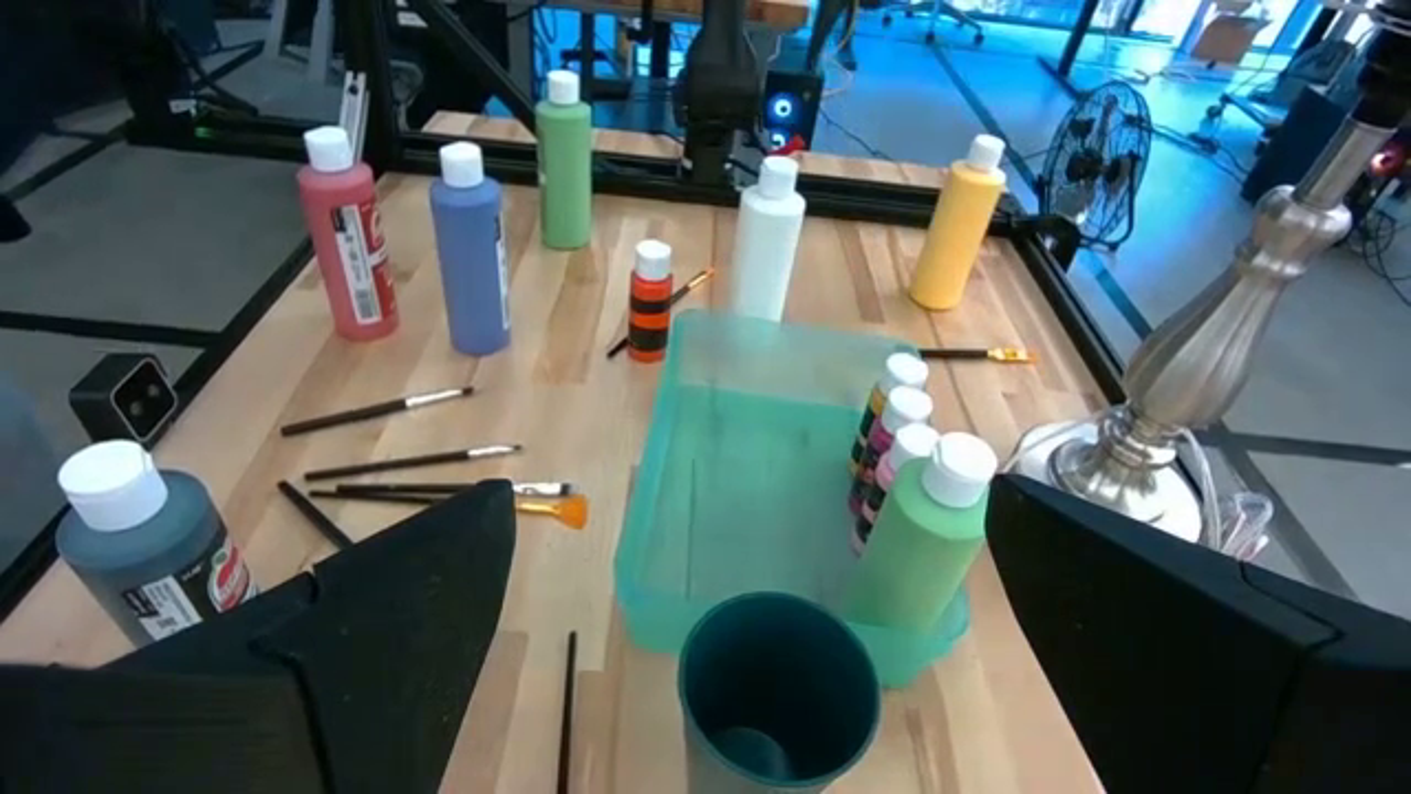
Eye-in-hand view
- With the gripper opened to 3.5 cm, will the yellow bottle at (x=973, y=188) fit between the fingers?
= no
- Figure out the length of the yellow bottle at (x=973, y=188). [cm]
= 16.6
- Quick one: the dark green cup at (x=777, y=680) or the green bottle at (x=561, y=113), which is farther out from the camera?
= green bottle
